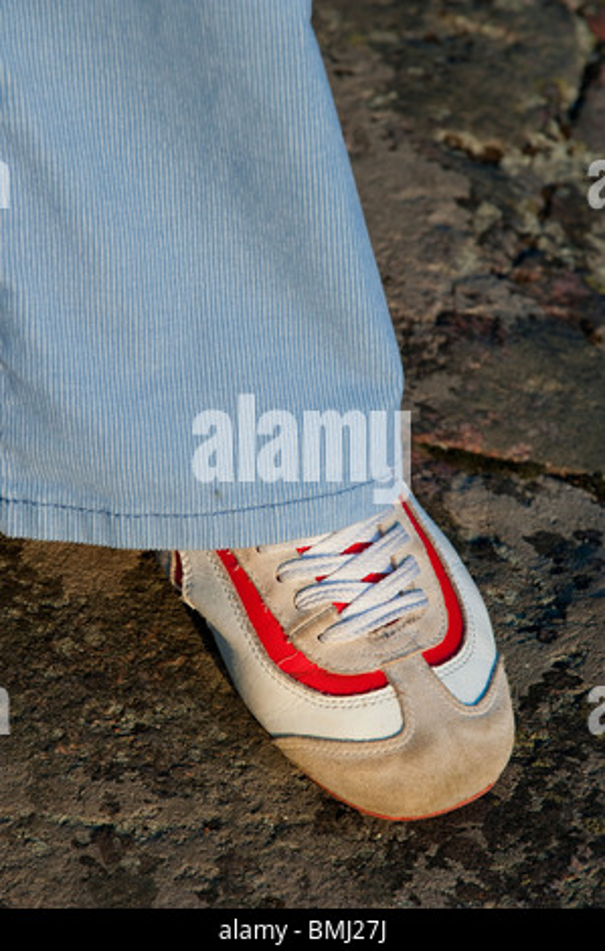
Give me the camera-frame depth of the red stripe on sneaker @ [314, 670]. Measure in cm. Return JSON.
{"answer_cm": 62.2}
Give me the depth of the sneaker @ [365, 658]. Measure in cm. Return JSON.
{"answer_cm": 61.8}
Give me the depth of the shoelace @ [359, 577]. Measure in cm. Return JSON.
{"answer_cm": 63.3}
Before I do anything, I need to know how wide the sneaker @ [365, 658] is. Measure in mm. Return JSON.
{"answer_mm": 99}
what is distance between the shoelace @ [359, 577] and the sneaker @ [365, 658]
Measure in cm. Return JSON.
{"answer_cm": 3.3}
